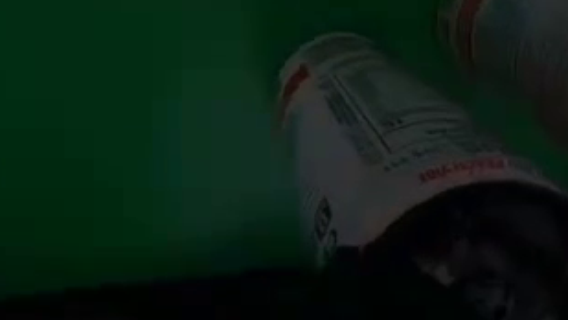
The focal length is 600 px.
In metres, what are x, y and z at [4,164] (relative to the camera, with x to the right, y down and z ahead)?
(-0.118, 0.002, 0.254)

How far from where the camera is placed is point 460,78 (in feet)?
0.845

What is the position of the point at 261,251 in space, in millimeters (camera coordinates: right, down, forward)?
(-10, 43, 282)

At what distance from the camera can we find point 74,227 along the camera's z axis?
268 millimetres

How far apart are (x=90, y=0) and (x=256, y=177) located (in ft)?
0.325

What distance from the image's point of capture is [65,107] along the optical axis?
24.7 centimetres

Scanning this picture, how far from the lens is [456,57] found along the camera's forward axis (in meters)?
0.227

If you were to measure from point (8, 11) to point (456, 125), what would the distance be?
0.184 metres

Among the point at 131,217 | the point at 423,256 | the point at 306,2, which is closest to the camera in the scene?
the point at 423,256

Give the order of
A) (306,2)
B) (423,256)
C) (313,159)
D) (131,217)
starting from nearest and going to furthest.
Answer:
1. (423,256)
2. (313,159)
3. (306,2)
4. (131,217)

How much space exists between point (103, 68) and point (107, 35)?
14 millimetres

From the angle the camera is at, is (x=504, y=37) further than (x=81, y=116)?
No

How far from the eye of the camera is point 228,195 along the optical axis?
0.269 metres

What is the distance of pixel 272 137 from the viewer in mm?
261

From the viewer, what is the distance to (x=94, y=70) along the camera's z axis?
24.2cm

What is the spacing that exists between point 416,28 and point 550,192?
0.157 meters

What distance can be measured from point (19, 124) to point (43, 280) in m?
0.076

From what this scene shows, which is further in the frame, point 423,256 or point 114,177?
point 114,177

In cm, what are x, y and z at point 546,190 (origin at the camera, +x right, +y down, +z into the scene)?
(4.6, 0.5, 10.4)

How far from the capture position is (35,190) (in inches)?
10.21

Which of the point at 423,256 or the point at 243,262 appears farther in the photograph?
the point at 243,262

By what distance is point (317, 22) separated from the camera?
0.798 feet

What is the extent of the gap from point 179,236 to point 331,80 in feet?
0.425
